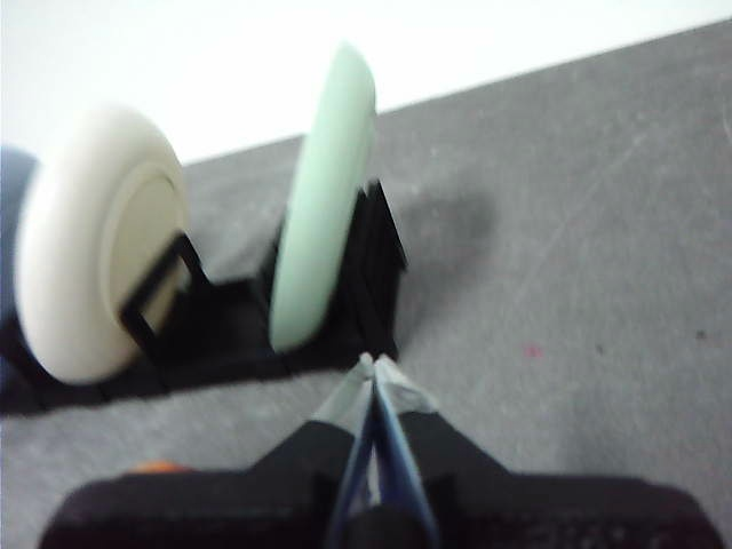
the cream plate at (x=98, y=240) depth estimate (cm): 31.4
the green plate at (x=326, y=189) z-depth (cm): 25.5
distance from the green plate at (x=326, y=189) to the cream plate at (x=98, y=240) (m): 0.156
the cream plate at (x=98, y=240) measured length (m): 0.178
